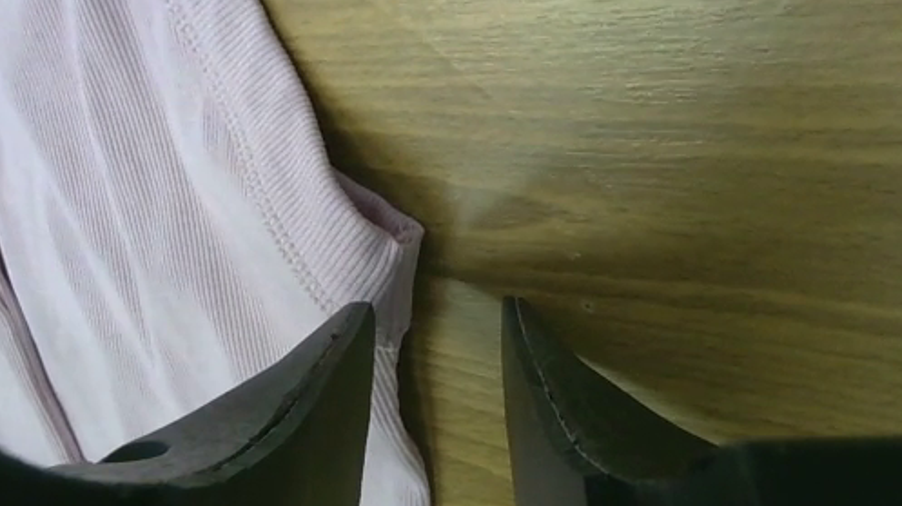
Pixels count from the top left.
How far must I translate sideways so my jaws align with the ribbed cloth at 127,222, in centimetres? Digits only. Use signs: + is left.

+9.8

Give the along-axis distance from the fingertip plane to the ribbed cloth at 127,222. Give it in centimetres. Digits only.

6.2

